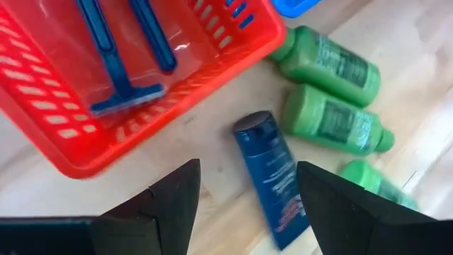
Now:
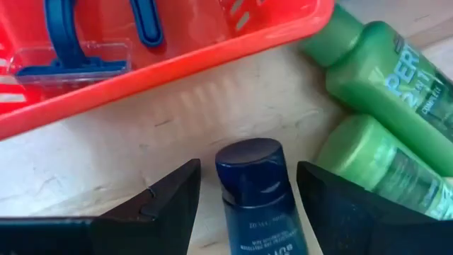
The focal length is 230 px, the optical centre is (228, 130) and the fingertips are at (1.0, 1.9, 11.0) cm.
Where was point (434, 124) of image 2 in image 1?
[347, 78]
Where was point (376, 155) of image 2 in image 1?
[315, 108]
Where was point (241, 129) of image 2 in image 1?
[236, 110]
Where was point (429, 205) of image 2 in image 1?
[351, 126]
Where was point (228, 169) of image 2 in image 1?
[243, 131]
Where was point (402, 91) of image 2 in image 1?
[325, 65]
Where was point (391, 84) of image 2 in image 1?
[319, 63]
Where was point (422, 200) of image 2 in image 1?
[346, 126]
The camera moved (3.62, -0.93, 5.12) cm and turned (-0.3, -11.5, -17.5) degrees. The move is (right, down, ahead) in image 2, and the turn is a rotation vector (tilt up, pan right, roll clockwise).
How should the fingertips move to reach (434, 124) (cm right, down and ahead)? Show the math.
In image 1: (347, 78)
Lens distortion: small
Corrected for the turn = (347, 78) rotated by (0.3, 11.5, 17.5) degrees = (425, 121)
Parallax in x = 425 − 434 = -9 px, too small to triangulate
Estimated depth ≈ 10.3 cm
Right of the camera ≈ 9.4 cm
Down from the camera ≈ -0.3 cm
Offset = (right, down, depth) − fingertips = (9.4, -0.3, 10.3) − (1.0, 1.9, 11.0) = (8.4, -2.2, -0.7) cm
Would closing now pinch that exact spot? no
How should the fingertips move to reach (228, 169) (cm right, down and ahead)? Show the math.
In image 1: (243, 131)
Lens distortion: small
Corrected for the turn = (243, 131) rotated by (0.3, 11.5, 17.5) degrees = (289, 142)
Parallax in x = 289 − 228 = 61 px
Pixels from centre = 289 − 228 = 61 px
Depth = (focal length × move right − pixels from centre × move ahead) / parallax = (230 × 3.62 − 61 × 5.12) / 61 = (832.6 − 312.32) / 61 = 520.28 / 61 = 8.5 cm
Right of the camera = (x − centre x) × depth / focal length = (228 − 228) × 8.5 / 230 = 0.0 cm
Down from the camera = (y − centre y) × depth / focal length = (169 − 130) × 8.5 / 230 = 1.4 cm
Offset = (right, down, depth) − fingertips = (0.0, 1.4, 8.5) − (1.0, 1.9, 11.0) = (-1.0, -0.5, -2.5) cm
Would closing now pinch that exact spot? maybe
